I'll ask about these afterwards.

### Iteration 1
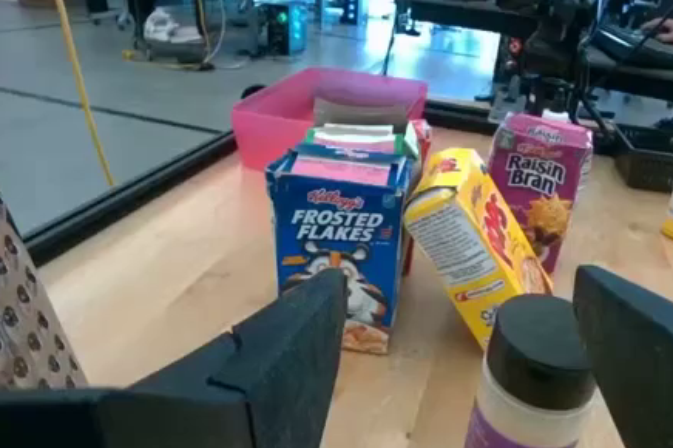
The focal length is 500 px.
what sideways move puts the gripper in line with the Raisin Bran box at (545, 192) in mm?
Compared with the fingertips, the Raisin Bran box at (545, 192) sits off to the side by 97 millimeters right.

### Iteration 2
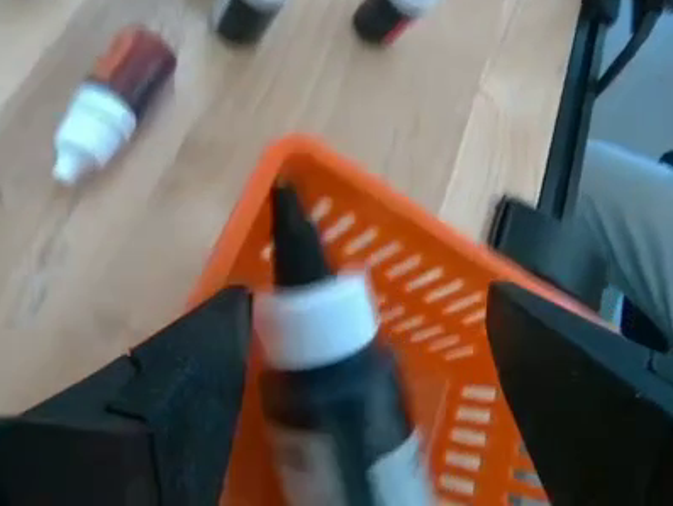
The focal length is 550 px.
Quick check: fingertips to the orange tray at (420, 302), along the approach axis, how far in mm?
Looking down the gripper's axis, the fingertips are behind the orange tray at (420, 302) by 35 millimeters.
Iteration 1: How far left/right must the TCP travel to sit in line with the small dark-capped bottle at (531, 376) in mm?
The left-right offset of the small dark-capped bottle at (531, 376) with respect to the end effector is 33 millimeters right.

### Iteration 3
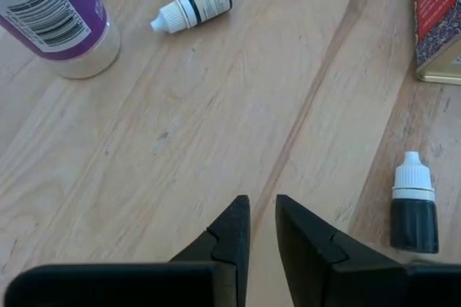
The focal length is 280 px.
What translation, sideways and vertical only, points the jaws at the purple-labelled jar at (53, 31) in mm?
Lining the jaws up with the purple-labelled jar at (53, 31) requires a translation of 93 millimeters left and 67 millimeters up.

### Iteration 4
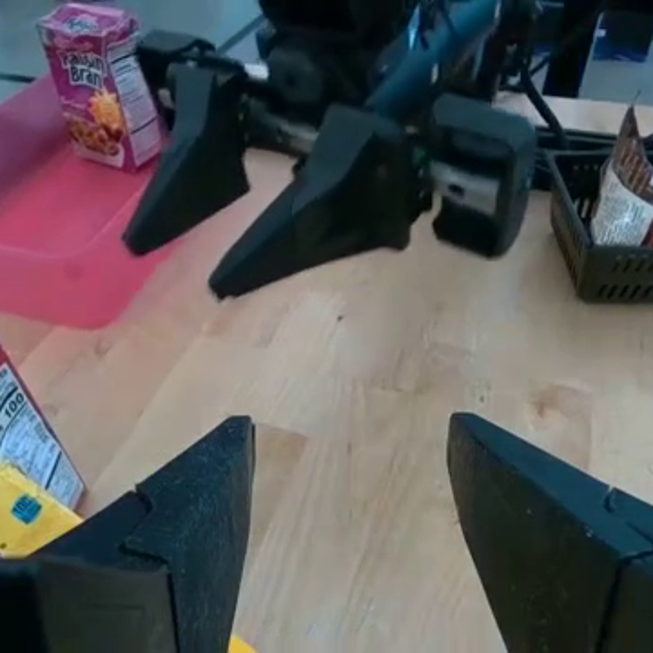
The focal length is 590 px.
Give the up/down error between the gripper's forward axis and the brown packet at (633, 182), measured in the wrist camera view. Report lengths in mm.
In the gripper's frame, the brown packet at (633, 182) sits relative to its pointing line, up or down, at 21 millimeters up.
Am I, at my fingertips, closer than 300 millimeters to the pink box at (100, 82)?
No.
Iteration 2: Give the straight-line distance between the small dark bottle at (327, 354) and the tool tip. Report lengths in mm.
Distance from the fingertips to the small dark bottle at (327, 354): 17 millimeters.
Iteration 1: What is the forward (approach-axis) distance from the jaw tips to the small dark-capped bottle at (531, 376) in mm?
The axial distance from the jaws to the small dark-capped bottle at (531, 376) is 50 millimeters.
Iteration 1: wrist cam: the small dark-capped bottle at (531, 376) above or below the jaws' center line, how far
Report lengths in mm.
In the eye-in-hand camera, the up/down gap between the gripper's aim and the small dark-capped bottle at (531, 376) is 66 millimeters down.
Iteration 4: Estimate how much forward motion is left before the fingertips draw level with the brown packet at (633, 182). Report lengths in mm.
Along where the gripper points, the separation between its tips and the brown packet at (633, 182) is 261 millimeters.
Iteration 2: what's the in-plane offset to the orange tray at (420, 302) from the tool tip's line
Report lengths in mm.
For a straight-on approach to the orange tray at (420, 302), shift the end effector 19 millimeters right and 21 millimeters down.
